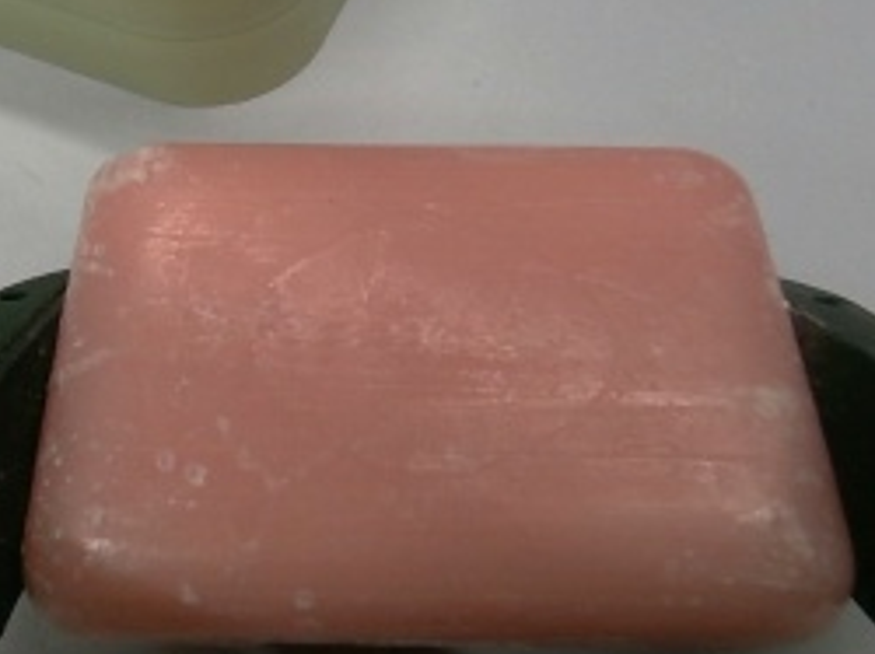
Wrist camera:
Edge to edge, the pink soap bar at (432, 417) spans 0.046 m.
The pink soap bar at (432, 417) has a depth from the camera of 0.064 m.
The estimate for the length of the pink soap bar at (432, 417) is 0.067 m.
